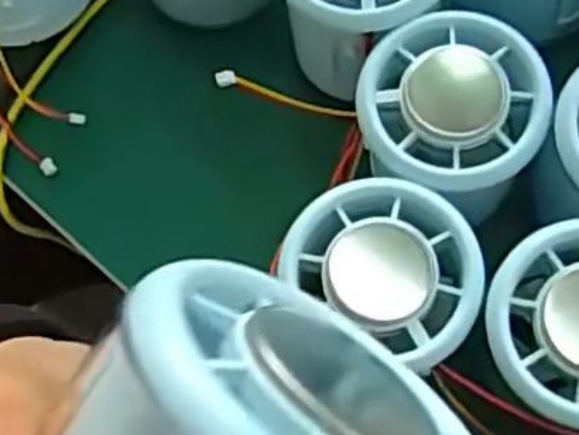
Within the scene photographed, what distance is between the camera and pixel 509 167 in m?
0.256

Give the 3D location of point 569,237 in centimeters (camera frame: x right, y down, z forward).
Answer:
(7.8, 0.6, 24.3)

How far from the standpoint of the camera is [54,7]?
0.324 m

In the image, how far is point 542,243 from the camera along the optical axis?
0.244 metres

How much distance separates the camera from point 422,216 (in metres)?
0.254

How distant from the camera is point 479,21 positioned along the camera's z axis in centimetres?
26.8

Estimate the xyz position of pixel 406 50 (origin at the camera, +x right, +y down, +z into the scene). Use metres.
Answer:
(0.035, -0.050, 0.269)

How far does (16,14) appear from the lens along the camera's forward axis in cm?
31.8

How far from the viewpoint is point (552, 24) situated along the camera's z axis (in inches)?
12.22

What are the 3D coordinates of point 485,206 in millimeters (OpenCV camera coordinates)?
(65, -3, 292)

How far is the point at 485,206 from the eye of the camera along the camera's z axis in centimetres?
29.2

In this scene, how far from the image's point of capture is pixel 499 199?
290 mm
